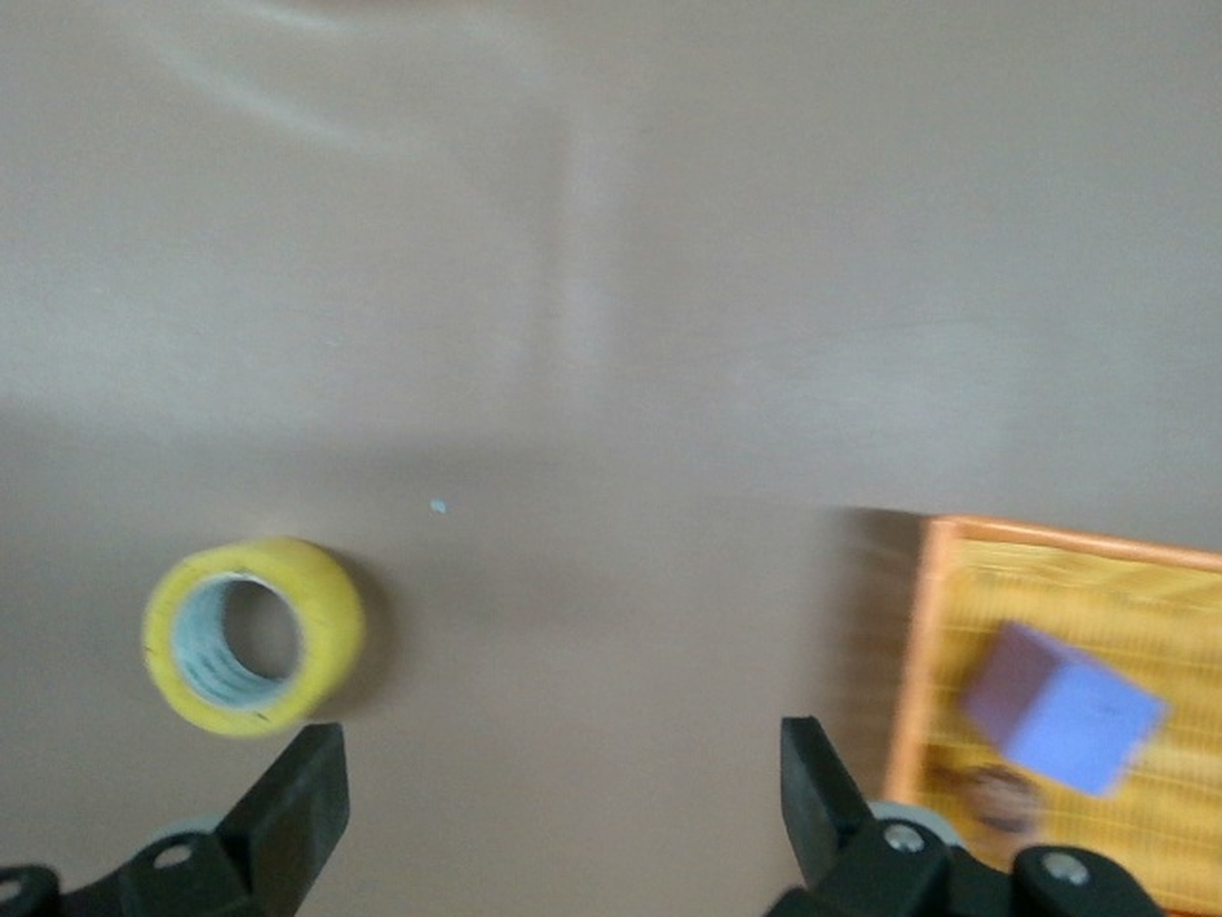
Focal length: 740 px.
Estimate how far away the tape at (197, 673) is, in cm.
42.1
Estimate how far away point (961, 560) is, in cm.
41.6
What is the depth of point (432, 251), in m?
0.458
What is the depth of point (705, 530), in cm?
45.5
